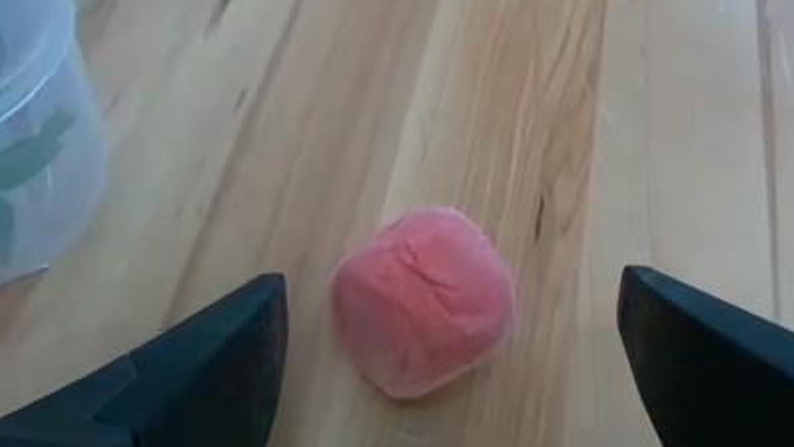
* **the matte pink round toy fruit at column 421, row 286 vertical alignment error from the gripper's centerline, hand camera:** up: 0.3 cm
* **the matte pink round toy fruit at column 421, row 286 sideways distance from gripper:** left: 0.5 cm
